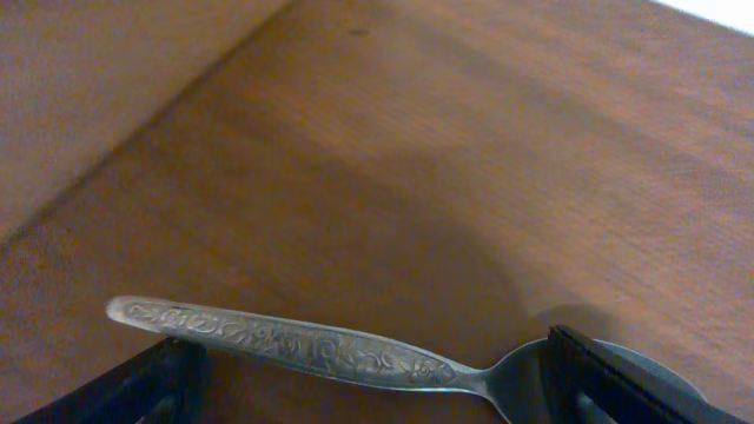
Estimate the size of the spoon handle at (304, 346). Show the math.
Real span ≈ 10.0 cm
Endpoints: (107, 307), (466, 379)
Span in pixels = √((466 − 107)² + (379 − 307)²) = 366 px
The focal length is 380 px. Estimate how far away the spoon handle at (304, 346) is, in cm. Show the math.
Depth = focal length × real span / span in pixels = 380 × 10.0 / 366 = 10.4 cm
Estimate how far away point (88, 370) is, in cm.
10.0
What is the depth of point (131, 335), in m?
0.104
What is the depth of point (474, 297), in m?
0.110
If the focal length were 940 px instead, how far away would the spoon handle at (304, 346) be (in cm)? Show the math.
Depth = focal length × real span / span in pixels = 940 × 10.0 / 366 = 25.7 cm
